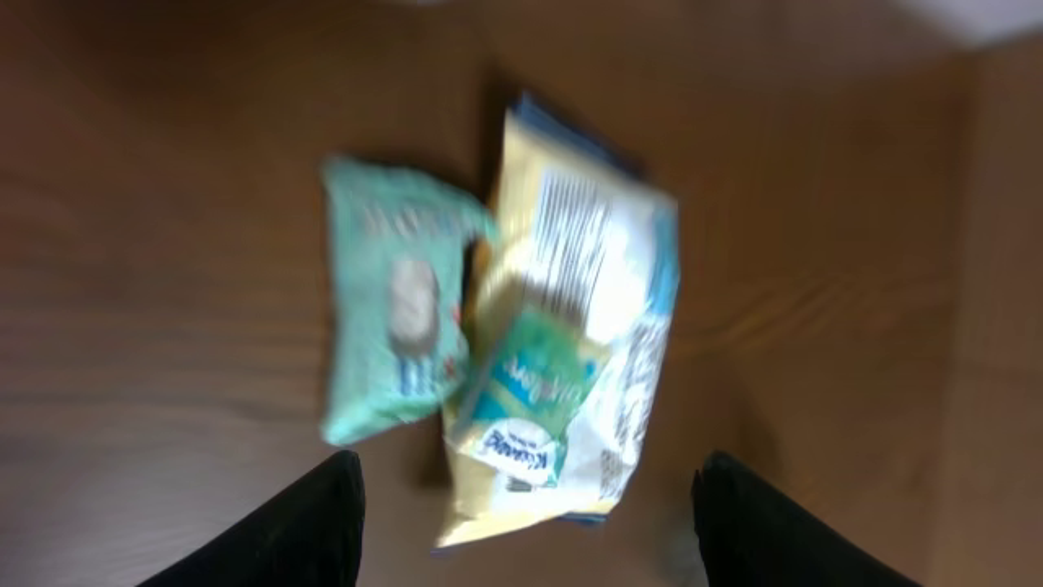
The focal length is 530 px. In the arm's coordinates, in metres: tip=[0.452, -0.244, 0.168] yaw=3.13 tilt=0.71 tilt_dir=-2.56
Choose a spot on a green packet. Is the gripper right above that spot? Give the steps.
Green packet: at (533, 382)
Where the gripper would land: (295, 342)
Error right in the image ≈ 0.084 m
Error up in the image ≈ -0.015 m
Image right, in the arm's axes = (cos(yaw), sin(yaw)) = (cos(3.13), sin(3.13)) = (-1.000, 0.012)
Image up, in the arm's axes = (-sin(yaw), cos(yaw)) = (-0.012, -1.000)
Move = error right × image right + error up × image up = 0.084 × (-1.000, 0.012) + (-0.015) × (-0.012, -1.000) = (-0.084, 0.016) m
Goal = tip + move = (0.452, -0.244) + (-0.084, 0.016) = (0.368, -0.228) m
Length of the move = √((-0.084)² + 0.016²) = 0.086 m
Lined up (within 0.02 m)? 0.086 ≥ 0.02, so no
